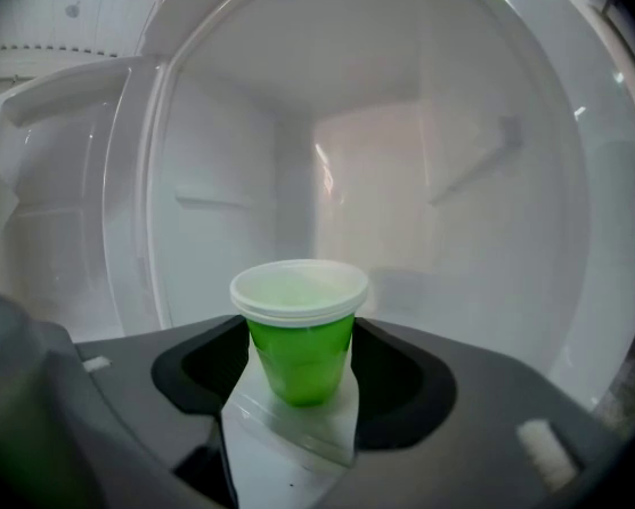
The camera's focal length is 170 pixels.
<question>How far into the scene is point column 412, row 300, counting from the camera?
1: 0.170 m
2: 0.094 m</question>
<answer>1</answer>
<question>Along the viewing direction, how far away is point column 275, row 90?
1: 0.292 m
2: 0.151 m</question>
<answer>2</answer>
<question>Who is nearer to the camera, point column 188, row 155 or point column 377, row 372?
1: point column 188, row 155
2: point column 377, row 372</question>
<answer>2</answer>
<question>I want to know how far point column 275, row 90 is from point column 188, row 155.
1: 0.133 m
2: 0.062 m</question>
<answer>1</answer>
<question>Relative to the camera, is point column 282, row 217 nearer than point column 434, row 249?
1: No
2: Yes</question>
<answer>1</answer>
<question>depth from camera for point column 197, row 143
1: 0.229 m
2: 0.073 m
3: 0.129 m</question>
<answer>3</answer>
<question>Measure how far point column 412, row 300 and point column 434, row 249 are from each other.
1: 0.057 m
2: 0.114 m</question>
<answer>1</answer>
